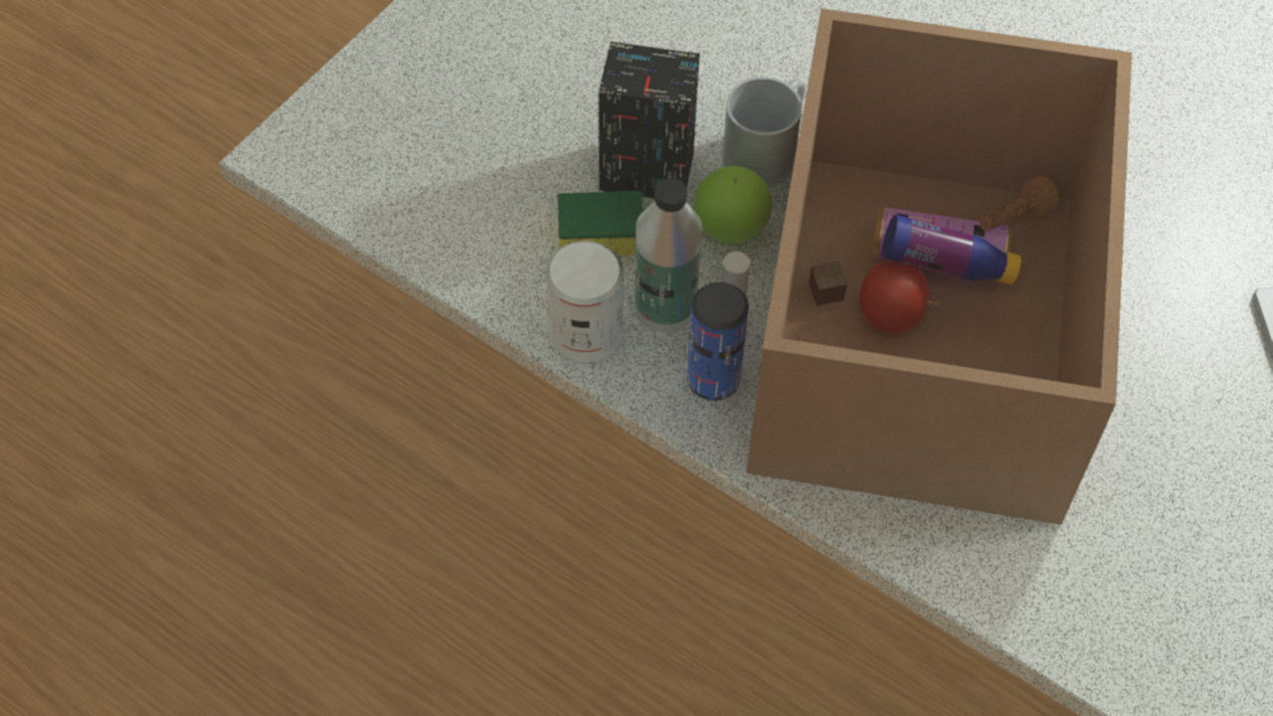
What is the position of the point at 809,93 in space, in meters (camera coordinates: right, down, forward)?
(0.162, -0.248, 1.719)

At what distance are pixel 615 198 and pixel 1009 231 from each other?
401mm

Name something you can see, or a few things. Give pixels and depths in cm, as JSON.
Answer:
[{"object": "bottle", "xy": [947, 252], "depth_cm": 177.6}]

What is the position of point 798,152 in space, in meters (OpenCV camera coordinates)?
(0.148, -0.188, 1.681)

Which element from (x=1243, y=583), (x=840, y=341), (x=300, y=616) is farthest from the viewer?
(x=300, y=616)

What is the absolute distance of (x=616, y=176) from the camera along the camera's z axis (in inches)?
75.03

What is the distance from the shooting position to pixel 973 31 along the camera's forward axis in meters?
1.765

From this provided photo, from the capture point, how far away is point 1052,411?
1566 mm

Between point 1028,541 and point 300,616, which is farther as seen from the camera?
point 300,616

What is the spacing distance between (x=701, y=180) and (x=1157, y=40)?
1.817 ft

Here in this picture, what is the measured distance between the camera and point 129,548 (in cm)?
249.0

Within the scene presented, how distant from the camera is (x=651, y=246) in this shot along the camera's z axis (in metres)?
1.725

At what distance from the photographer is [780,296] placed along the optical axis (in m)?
1.595

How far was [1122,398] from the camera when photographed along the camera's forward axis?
1802 millimetres

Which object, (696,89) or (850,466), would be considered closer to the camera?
(850,466)

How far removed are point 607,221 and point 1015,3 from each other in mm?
575

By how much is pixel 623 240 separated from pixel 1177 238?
57.8 centimetres

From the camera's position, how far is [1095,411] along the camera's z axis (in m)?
1.555
